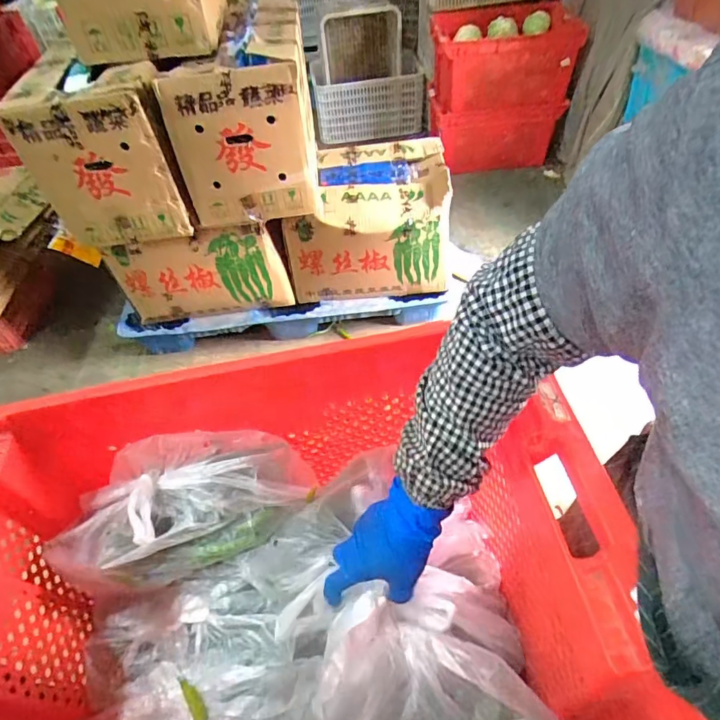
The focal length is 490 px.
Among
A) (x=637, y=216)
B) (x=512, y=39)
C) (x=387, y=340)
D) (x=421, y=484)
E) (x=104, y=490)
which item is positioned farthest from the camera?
(x=512, y=39)

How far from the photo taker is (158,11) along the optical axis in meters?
1.099

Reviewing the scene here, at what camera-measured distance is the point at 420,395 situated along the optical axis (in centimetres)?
44.4

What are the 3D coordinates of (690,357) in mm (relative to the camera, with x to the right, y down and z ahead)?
(136, -1, 199)

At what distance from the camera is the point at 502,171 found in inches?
101.62

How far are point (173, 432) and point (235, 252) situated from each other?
0.976 metres

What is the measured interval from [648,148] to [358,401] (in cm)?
42.6

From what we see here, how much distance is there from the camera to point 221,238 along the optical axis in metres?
1.418

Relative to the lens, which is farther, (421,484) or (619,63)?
(619,63)

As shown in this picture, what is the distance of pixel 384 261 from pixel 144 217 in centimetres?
70.4

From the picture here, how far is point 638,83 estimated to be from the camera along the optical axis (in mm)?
1801

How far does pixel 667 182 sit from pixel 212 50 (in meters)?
1.348

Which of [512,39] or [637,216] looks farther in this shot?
[512,39]

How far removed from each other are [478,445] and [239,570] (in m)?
0.332

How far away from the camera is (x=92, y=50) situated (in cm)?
117.4

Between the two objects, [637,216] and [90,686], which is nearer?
[637,216]

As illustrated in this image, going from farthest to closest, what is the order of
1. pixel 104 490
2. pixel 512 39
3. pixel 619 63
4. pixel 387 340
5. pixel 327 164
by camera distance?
pixel 512 39 → pixel 619 63 → pixel 327 164 → pixel 104 490 → pixel 387 340

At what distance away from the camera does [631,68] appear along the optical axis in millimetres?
1856

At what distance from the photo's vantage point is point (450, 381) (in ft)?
1.323

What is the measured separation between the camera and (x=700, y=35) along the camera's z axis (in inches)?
61.05

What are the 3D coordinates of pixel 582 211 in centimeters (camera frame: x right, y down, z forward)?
(11.3, -7.5, 24.7)

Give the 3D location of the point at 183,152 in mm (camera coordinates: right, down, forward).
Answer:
(-435, -511, 1195)

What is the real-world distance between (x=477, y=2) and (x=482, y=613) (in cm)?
268.8
